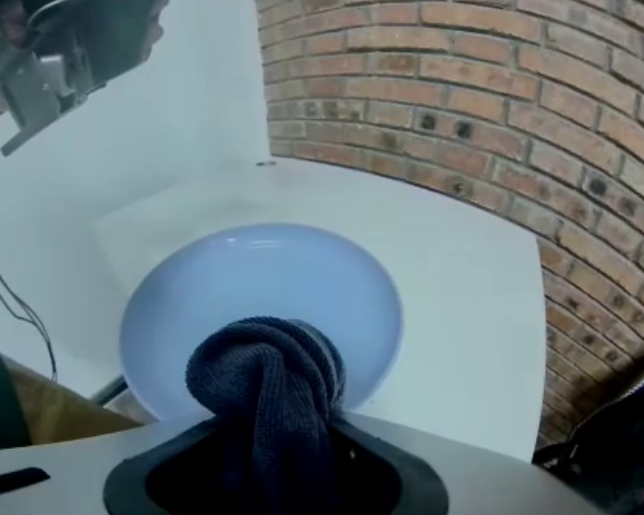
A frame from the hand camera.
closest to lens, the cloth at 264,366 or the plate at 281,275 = cloth
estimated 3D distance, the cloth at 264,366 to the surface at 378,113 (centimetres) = 61.2
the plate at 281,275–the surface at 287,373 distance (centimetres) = 16.9
